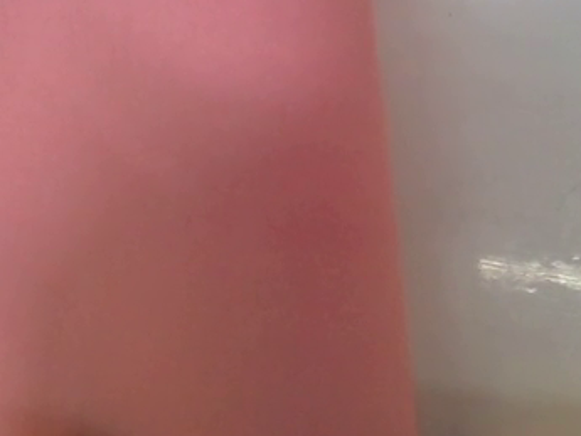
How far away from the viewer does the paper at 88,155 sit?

~3.4 inches

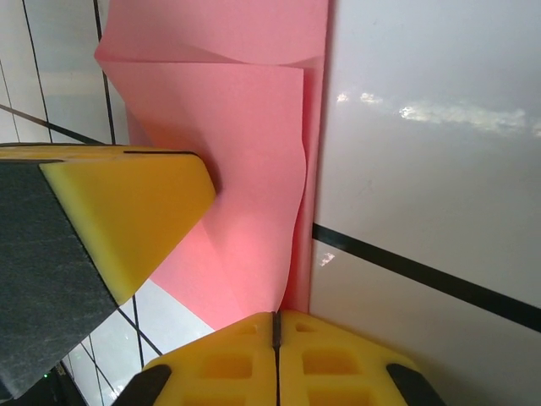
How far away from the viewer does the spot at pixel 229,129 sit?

~3.6 inches

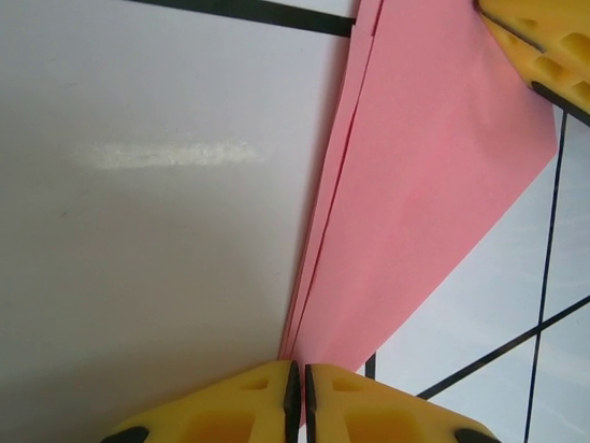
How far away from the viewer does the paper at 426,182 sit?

~4.4 inches

